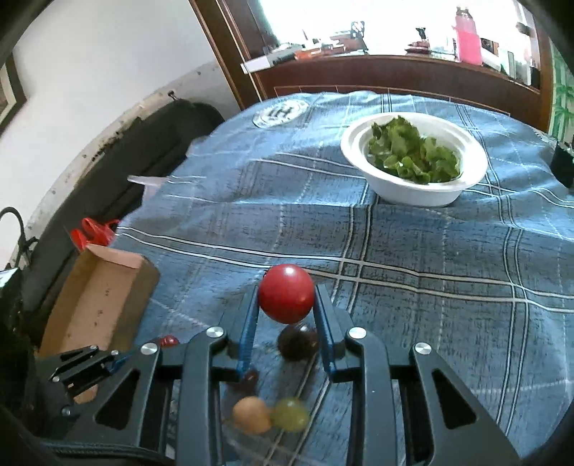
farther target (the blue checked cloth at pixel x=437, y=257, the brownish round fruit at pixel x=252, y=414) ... The blue checked cloth
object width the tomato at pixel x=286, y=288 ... 2.9 cm
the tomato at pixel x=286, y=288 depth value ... 10.6 cm
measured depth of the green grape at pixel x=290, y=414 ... 10.2 cm
